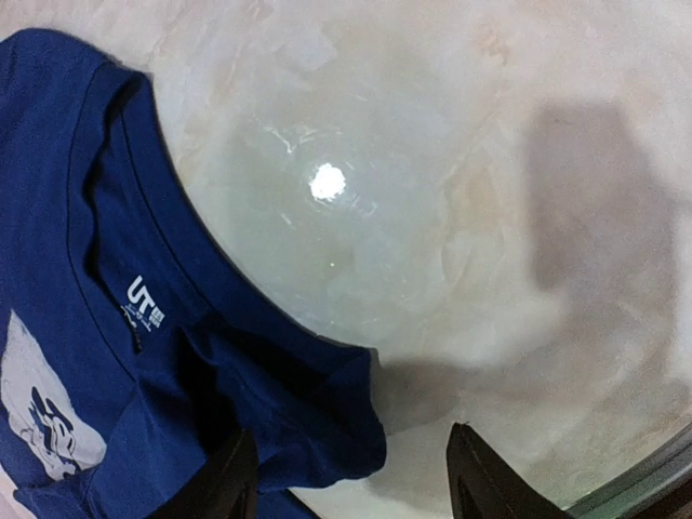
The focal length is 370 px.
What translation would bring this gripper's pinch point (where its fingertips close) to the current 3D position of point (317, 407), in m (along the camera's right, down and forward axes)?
(-0.011, -0.006, 0.017)

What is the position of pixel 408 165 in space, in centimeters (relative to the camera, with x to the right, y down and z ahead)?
(1.7, -2.6, 10.3)

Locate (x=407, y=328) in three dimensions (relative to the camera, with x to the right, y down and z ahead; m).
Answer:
(0.018, 0.022, 0.112)

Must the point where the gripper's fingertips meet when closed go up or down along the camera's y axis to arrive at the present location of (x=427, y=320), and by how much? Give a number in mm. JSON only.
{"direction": "up", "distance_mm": 34}

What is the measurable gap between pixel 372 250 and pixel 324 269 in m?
0.02

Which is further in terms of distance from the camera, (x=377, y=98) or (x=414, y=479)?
(x=414, y=479)

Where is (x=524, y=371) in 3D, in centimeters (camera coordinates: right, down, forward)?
(5.7, 3.6, 10.5)

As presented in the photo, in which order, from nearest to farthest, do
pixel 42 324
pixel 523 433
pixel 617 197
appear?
pixel 617 197
pixel 523 433
pixel 42 324

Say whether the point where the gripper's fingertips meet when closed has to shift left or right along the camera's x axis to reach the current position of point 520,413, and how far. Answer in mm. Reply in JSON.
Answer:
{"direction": "right", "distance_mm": 57}

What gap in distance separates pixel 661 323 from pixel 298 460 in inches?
5.01

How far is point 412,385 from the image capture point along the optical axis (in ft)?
0.38

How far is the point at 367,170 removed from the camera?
106 millimetres

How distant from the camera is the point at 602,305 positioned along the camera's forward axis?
0.310 feet

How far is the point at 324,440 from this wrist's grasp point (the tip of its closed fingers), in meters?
0.01

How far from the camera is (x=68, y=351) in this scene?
0.544ft

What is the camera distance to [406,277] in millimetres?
109

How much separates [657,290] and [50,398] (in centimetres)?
33.9

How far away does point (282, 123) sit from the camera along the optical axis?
0.11 metres

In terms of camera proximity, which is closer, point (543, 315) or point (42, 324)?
point (543, 315)

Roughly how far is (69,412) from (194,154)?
0.20 meters

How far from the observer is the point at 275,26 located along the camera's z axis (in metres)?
0.10

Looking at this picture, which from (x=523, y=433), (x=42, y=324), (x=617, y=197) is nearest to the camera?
(x=617, y=197)

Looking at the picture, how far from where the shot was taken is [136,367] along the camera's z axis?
4.41 inches

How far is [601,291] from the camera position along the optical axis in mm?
94

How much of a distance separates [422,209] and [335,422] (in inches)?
2.73

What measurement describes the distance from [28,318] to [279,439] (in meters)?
0.20

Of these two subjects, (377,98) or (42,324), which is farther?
(42,324)
